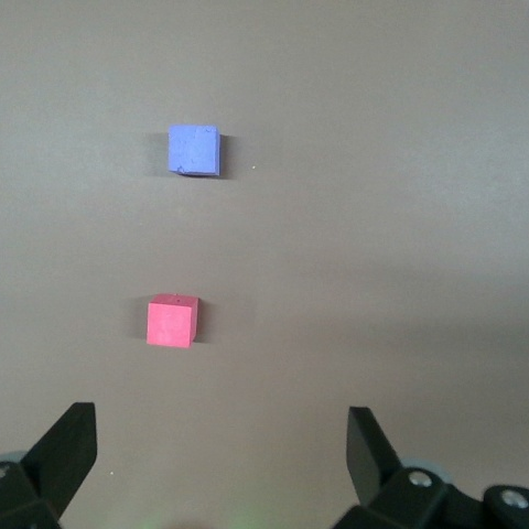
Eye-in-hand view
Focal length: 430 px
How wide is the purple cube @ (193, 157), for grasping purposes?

~6.4 centimeters

